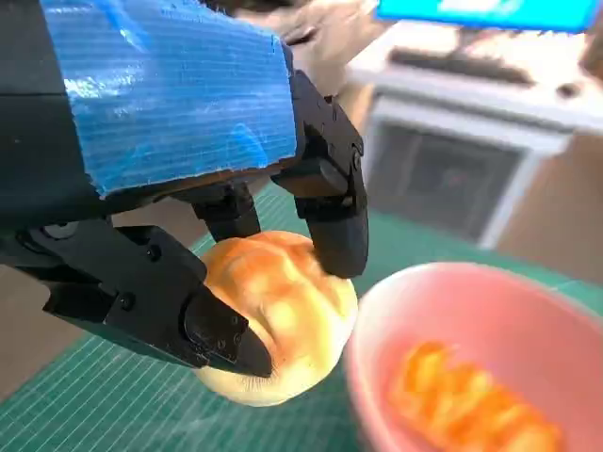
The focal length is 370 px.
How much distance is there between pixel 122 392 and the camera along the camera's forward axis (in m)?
0.27

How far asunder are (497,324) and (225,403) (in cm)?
21.5

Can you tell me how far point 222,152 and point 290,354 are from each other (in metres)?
0.08

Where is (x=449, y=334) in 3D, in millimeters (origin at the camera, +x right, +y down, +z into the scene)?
(120, 85, 295)

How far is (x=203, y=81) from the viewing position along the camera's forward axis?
2.58 inches

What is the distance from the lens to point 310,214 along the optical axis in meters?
0.14

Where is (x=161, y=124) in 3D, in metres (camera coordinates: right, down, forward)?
(-0.023, -0.017, 0.060)

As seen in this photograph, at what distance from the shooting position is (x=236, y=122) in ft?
0.24

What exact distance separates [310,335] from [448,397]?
0.17 m

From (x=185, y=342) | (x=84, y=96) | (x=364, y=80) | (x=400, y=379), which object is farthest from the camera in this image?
(x=364, y=80)

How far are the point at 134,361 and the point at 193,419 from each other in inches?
2.84

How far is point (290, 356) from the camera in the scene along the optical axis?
0.409 ft

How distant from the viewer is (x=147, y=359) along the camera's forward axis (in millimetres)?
297

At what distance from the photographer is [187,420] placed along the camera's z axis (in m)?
0.26

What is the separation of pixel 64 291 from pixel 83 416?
0.24 m

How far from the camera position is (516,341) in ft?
0.91

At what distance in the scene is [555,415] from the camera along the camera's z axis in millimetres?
256

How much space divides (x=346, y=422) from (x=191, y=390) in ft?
0.39

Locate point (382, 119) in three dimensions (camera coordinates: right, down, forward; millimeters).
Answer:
(195, -261, 882)

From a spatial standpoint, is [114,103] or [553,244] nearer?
[114,103]

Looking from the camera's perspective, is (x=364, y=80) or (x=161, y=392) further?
(x=364, y=80)

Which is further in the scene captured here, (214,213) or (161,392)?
(161,392)

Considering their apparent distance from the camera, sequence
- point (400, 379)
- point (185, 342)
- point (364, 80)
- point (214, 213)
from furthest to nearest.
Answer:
point (364, 80) > point (400, 379) > point (214, 213) > point (185, 342)
